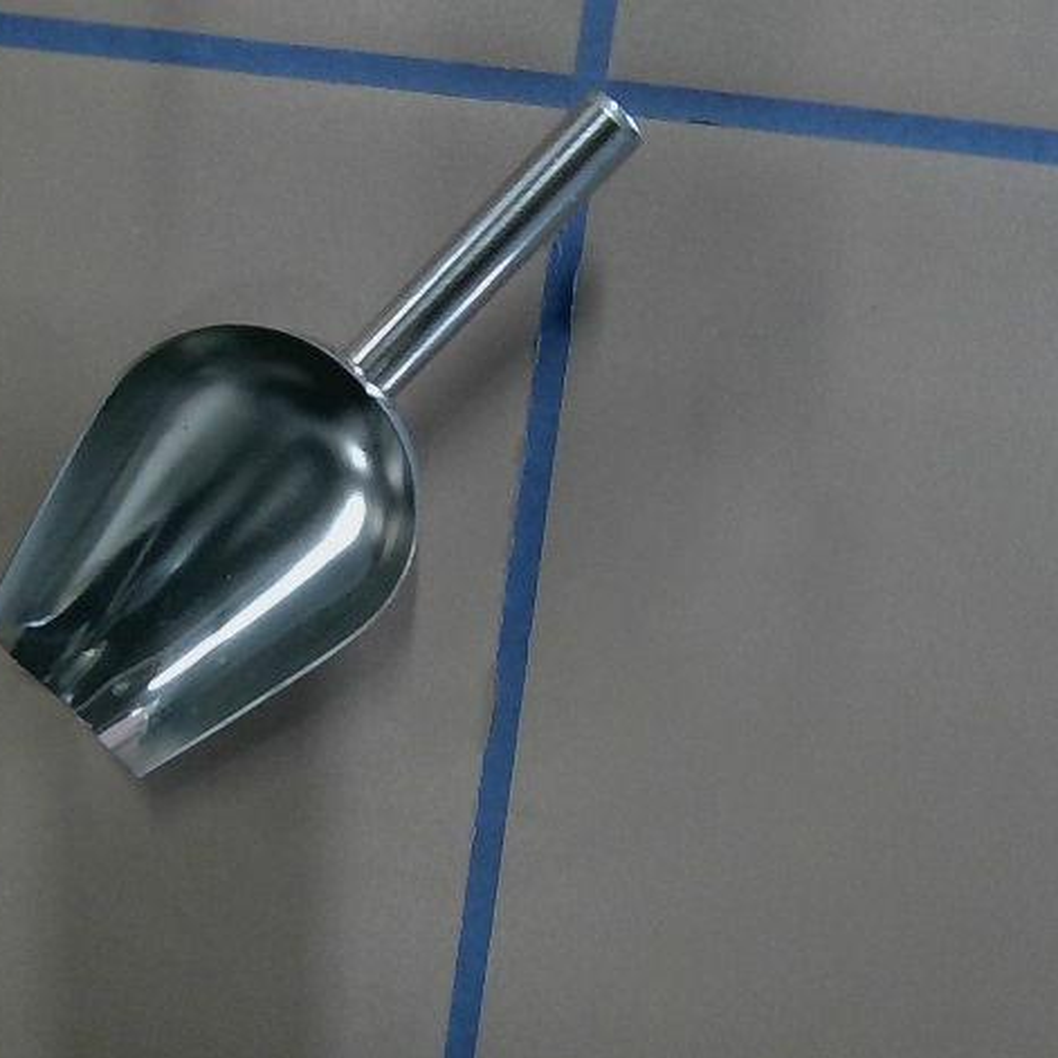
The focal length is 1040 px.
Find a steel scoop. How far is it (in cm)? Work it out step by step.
Pixel: (221, 540)
Opposite edges: (52, 693), (630, 115)
Apparent size = √((630 − 52)² + (693 − 115)²) = 817 px
Physical size ≈ 22.0 cm
Depth = focal length × physical size ÷ apparent size = 1040 × 22.0 ÷ 817 = 28.0 cm
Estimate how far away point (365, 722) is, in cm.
31.4
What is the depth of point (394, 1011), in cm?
32.4
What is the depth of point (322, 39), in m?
0.295
